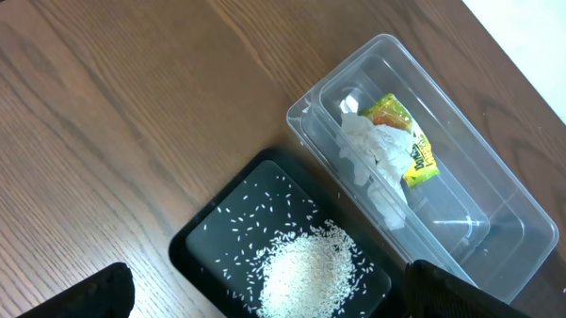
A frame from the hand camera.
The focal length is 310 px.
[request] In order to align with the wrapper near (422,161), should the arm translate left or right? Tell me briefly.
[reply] Looks like right.
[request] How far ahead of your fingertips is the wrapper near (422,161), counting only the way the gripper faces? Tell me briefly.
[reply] 30.0 cm along the approach axis.
